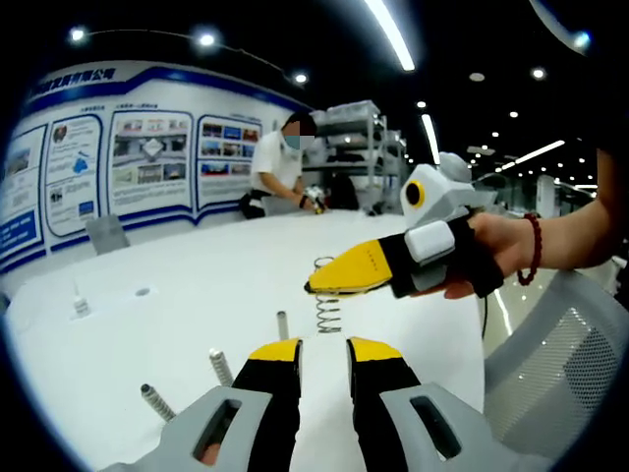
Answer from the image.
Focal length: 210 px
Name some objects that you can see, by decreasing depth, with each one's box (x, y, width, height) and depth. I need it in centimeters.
1. metal cylindrical rod: [276, 311, 13, 29], 22.7 cm
2. metal cylindrical rod: [209, 349, 25, 37], 15.3 cm

